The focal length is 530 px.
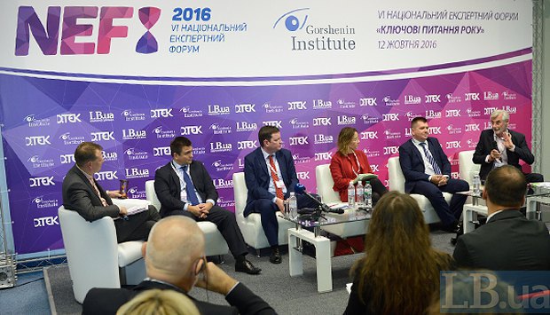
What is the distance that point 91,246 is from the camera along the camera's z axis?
3977 mm

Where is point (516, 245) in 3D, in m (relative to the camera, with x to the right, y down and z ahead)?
(0.97, 0.35, 2.13)

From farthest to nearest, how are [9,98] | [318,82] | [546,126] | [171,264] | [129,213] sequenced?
[546,126]
[318,82]
[9,98]
[129,213]
[171,264]

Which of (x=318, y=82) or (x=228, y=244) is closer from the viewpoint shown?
(x=228, y=244)

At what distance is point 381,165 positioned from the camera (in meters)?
6.70

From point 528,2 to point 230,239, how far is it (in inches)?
213

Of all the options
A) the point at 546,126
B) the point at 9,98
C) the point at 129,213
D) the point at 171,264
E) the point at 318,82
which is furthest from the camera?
the point at 546,126

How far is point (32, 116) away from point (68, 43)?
812 mm

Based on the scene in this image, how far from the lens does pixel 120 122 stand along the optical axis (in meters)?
5.50

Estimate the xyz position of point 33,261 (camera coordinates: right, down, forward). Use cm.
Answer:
(-239, 103, 523)

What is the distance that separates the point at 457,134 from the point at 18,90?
5.27 meters

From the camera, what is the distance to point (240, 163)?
237 inches

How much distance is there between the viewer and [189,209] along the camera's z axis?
4988mm

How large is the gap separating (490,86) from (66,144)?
541 centimetres

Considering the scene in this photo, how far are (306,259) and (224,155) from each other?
1.58 metres

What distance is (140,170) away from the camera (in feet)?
18.5

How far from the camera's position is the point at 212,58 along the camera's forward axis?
5824 millimetres

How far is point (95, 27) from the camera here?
17.6 ft

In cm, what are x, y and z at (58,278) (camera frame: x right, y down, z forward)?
(-201, 112, 491)

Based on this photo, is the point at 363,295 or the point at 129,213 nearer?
the point at 363,295

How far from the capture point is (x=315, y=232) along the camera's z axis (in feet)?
14.1

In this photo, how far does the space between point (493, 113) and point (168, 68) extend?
3700 mm

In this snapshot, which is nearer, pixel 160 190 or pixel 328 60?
pixel 160 190
